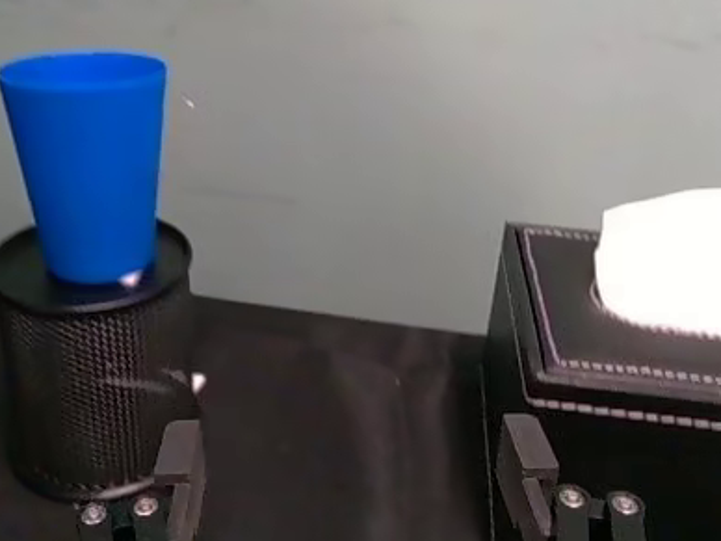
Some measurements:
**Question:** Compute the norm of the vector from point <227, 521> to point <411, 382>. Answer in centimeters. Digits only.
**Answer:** 13

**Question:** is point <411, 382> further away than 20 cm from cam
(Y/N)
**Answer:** Y

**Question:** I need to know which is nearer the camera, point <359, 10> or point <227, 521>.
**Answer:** point <227, 521>

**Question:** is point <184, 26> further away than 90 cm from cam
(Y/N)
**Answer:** N

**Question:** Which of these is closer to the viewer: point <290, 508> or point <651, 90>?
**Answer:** point <290, 508>

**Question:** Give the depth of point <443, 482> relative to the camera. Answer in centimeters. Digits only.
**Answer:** 34

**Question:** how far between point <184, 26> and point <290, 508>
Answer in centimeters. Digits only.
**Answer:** 48

